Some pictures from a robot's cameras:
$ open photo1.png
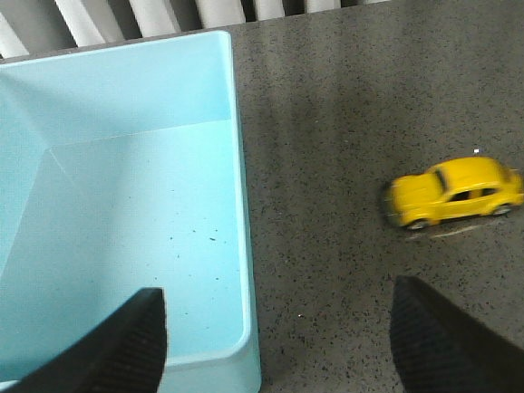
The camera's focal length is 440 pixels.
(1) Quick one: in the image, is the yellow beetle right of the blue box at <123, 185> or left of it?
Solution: right
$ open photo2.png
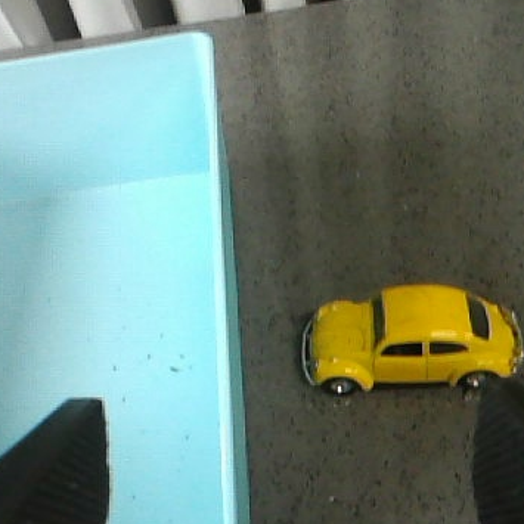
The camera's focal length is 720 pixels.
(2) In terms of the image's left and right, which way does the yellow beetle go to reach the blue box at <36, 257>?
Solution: left
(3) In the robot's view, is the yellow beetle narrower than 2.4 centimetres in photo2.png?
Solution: no
